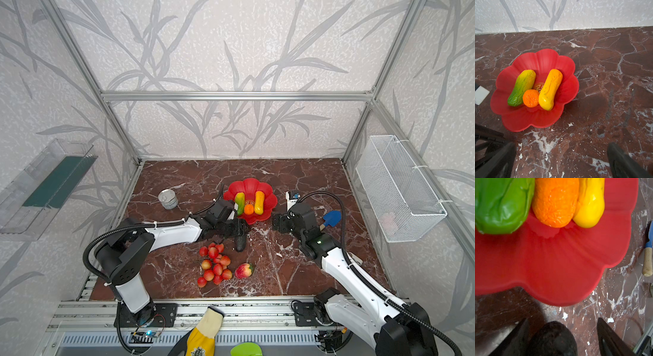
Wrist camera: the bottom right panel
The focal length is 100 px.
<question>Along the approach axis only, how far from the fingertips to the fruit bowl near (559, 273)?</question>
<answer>It's 0.021 metres.</answer>
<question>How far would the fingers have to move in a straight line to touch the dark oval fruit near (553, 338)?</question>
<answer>My estimate: 0.016 metres.</answer>
